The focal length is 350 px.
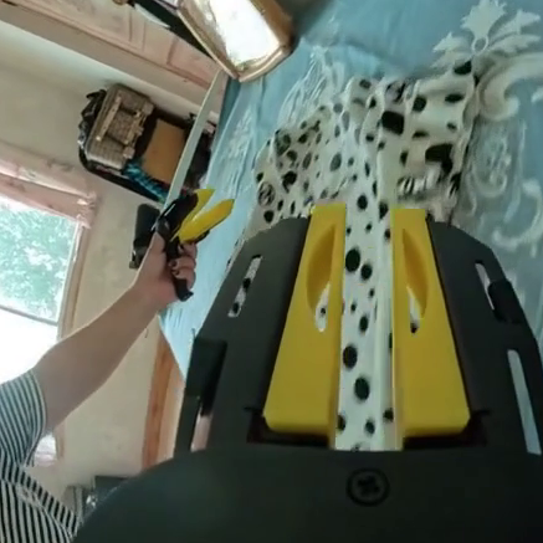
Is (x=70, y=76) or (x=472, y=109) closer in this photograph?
(x=472, y=109)

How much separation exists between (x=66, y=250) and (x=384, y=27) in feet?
10.731

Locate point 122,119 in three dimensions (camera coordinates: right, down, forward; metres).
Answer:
(-1.003, -0.911, 2.041)

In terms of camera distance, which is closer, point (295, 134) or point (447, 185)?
point (447, 185)

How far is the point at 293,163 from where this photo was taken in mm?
521

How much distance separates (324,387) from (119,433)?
3926 millimetres

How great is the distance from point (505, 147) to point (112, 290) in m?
3.326

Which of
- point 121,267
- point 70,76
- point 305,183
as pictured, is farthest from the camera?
point 121,267

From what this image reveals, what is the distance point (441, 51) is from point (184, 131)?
235.2 cm

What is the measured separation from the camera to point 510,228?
20.5 cm

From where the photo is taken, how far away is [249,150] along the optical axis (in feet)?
2.611

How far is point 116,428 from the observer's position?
325.6 centimetres

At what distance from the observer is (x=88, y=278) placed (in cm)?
298.3

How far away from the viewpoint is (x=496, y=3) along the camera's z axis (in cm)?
22.4

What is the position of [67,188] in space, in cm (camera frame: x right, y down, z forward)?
(-175.8, -61.9, 270.2)

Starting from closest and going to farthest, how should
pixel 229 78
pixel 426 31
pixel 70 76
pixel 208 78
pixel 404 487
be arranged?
1. pixel 404 487
2. pixel 426 31
3. pixel 229 78
4. pixel 208 78
5. pixel 70 76

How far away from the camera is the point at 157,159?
2.323 m

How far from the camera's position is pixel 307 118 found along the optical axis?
54.6 cm

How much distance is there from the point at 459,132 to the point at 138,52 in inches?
79.67

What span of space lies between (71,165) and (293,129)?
2.834 metres

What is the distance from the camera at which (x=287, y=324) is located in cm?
8.1

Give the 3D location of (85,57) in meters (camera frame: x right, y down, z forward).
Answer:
(-1.194, -1.173, 1.714)
